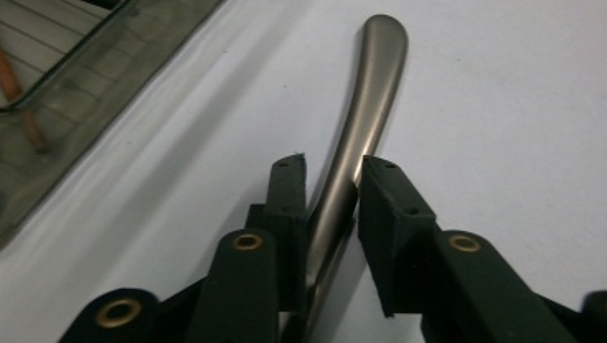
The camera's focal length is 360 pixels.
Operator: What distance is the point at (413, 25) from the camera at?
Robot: 5.7 in
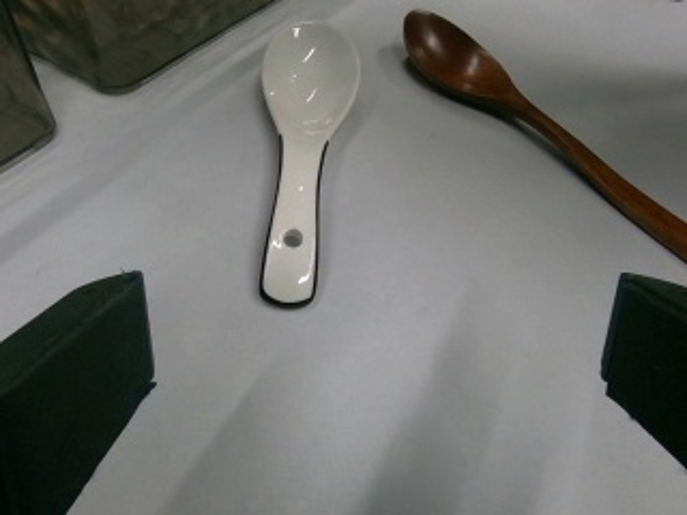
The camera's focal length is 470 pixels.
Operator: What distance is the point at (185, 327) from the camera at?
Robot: 5.3 in
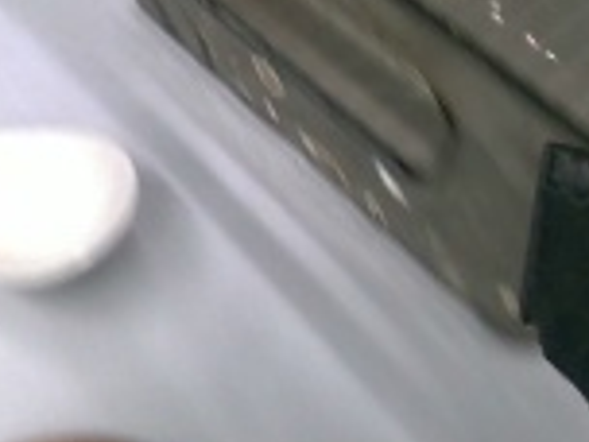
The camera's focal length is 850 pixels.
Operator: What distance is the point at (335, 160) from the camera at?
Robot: 8.2 in
